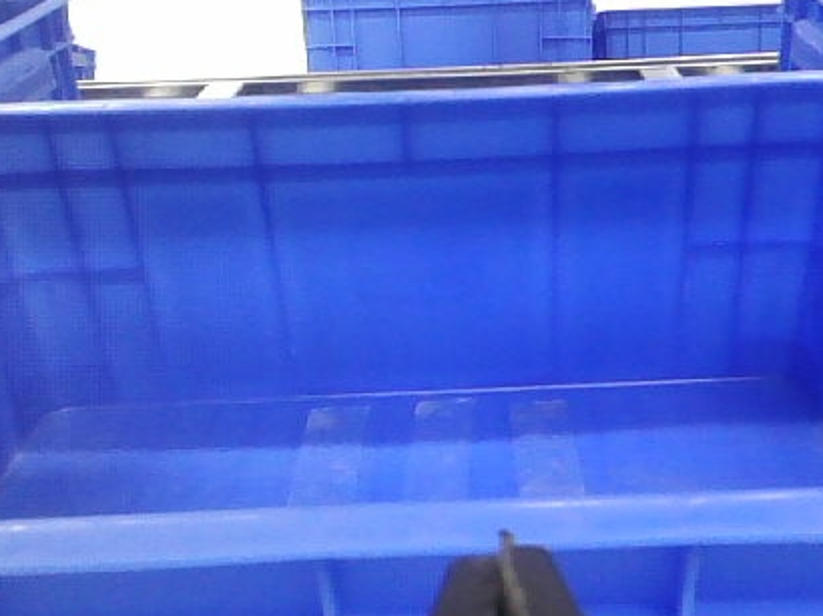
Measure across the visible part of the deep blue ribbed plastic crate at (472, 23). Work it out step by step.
True size ~ 35.2 cm
Opposite edges: (307, 30), (593, 18)
Size in the image = sqrt((593 - 307)**2 + (30 - 18)**2) = 286 px
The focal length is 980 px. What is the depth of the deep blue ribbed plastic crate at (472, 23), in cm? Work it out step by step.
Depth = focal length * true size / size in the image = 980 * 35.2 / 286 = 120.6 cm
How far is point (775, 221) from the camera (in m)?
0.459
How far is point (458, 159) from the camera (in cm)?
44.1
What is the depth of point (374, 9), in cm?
119.9
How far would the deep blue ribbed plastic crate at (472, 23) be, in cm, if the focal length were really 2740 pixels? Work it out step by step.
Depth = focal length * true size / size in the image = 2740 * 35.2 / 286 = 337.2 cm
